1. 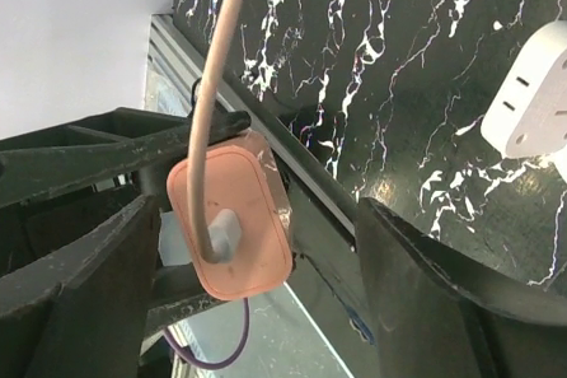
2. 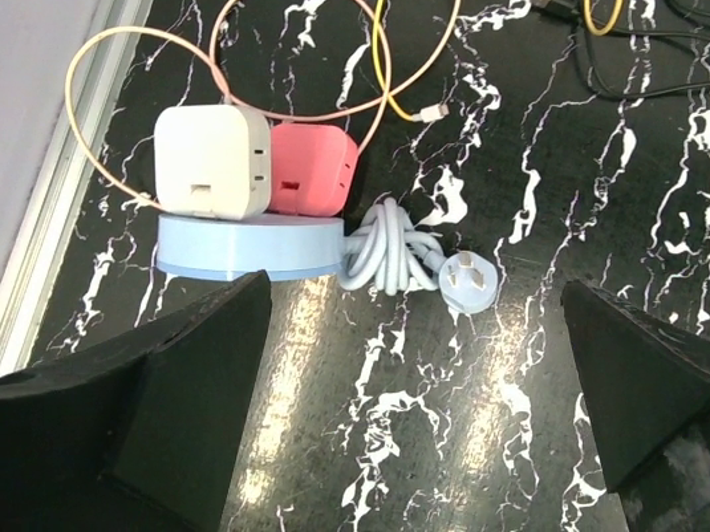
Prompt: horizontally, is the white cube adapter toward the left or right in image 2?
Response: left

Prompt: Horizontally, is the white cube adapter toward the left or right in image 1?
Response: right

